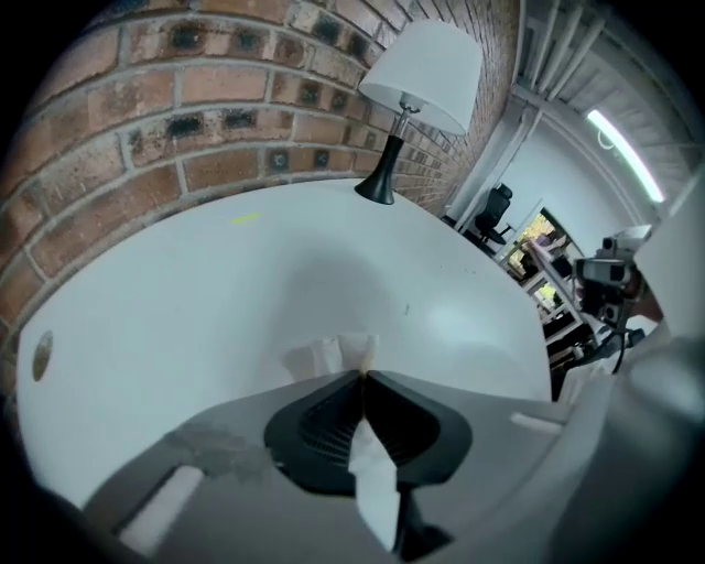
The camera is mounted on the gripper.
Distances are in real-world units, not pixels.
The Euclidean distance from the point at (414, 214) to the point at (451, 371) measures 34 cm.
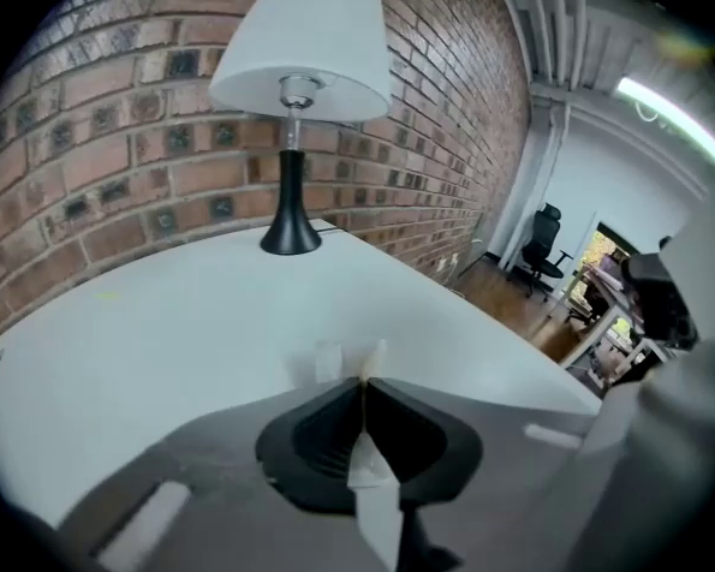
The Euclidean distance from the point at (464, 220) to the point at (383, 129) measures 98 cm.
